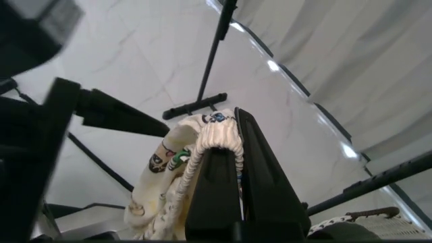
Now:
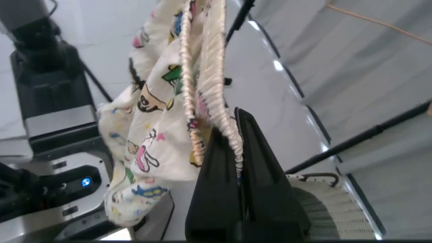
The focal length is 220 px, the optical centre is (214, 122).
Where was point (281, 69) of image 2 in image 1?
[277, 69]
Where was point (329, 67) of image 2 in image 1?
[331, 57]
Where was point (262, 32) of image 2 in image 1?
[248, 33]
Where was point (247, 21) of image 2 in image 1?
[230, 25]
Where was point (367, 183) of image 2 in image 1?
[405, 180]
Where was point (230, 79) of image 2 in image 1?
[225, 94]
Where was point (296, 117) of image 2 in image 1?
[306, 119]
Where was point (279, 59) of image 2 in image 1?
[272, 59]
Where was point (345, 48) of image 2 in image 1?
[347, 33]
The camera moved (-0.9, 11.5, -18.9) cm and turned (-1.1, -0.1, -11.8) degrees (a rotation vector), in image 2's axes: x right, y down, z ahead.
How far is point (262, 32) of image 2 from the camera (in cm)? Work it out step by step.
In image 1: (248, 33)
Lens distortion: small
Corrected for the turn = (248, 33) rotated by (1.1, 0.1, 11.8) degrees = (267, 37)
Shift in x = 267 - 262 = 5 px, too small to triangulate
Depth ~ 194.4 cm
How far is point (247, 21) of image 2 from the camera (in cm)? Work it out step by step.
In image 1: (230, 25)
Lens distortion: small
Corrected for the turn = (230, 25) rotated by (1.1, 0.1, 11.8) degrees = (251, 25)
Shift in x = 251 - 247 = 4 px, too small to triangulate
Depth ~ 195.6 cm
